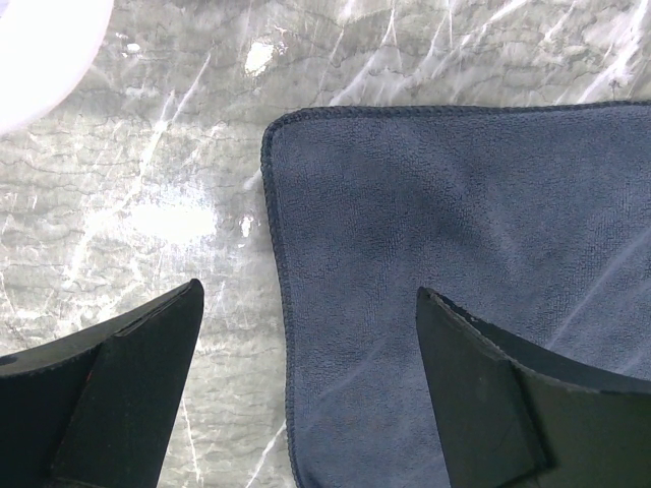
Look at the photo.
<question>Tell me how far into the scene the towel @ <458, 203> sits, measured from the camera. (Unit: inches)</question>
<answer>about 7.6 in</answer>
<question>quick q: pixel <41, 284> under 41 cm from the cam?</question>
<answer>yep</answer>
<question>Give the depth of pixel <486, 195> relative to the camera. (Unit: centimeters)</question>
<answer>about 19.4 cm</answer>
